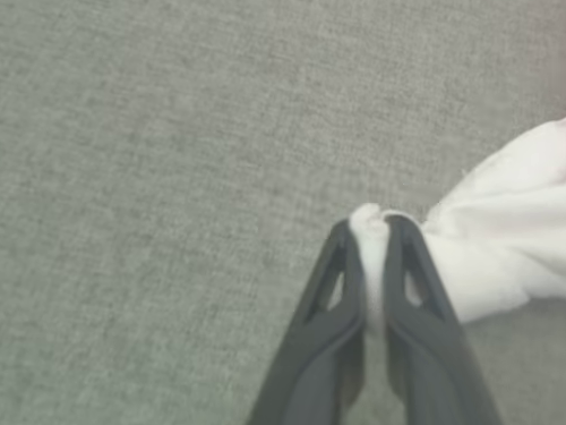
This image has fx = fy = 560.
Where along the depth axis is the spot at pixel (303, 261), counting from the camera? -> about 15.2 cm
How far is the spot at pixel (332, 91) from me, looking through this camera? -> about 17.8 cm
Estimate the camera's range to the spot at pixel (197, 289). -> about 14.9 cm
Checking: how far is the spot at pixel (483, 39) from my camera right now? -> about 19.4 cm
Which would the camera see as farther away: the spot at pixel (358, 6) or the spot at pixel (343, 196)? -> the spot at pixel (358, 6)
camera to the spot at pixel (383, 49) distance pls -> about 18.8 cm
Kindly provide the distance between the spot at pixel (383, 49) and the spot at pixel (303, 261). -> about 8.3 cm
